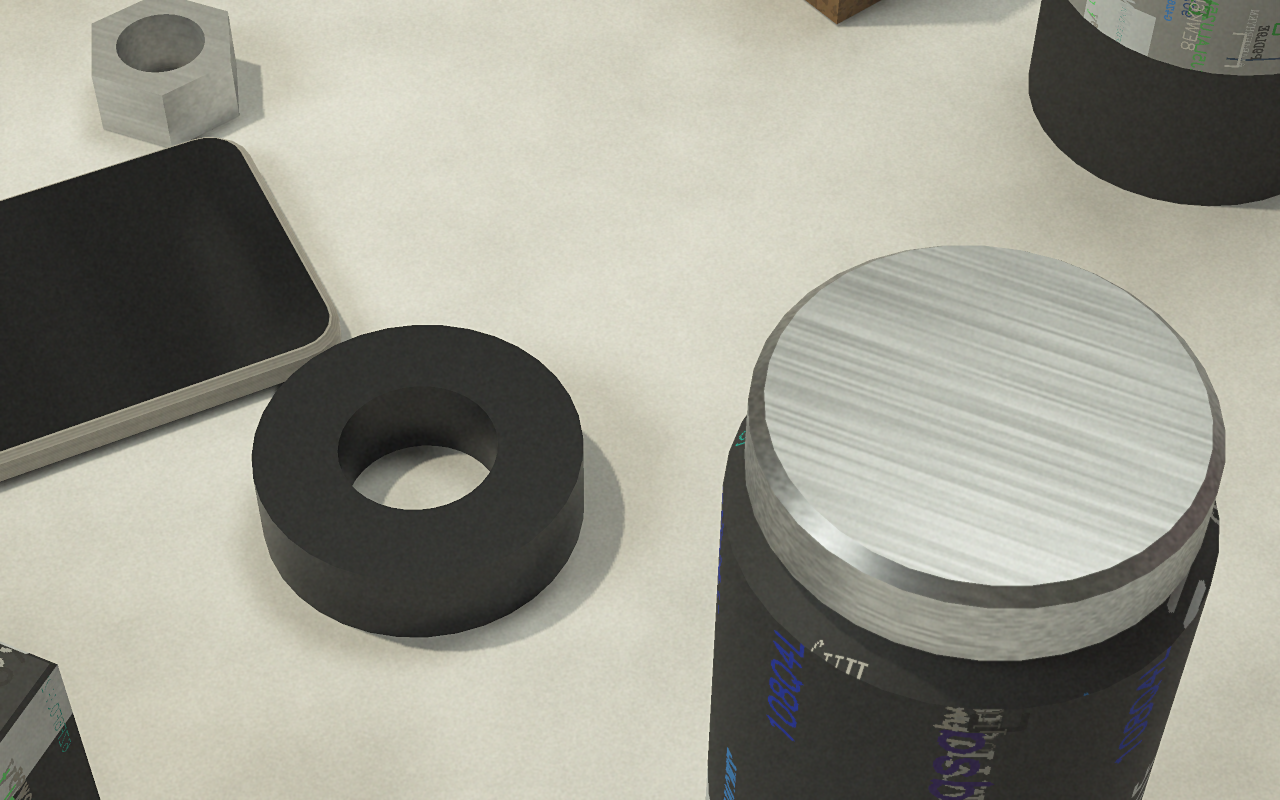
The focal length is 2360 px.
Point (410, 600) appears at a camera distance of 0.455 m.
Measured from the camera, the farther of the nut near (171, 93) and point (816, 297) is the nut near (171, 93).
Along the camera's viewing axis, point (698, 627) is 0.467 m out.
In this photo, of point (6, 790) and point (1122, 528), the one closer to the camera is point (1122, 528).
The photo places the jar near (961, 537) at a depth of 0.289 m.
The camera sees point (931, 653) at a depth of 0.297 m.
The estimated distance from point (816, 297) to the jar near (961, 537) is 0.043 m.
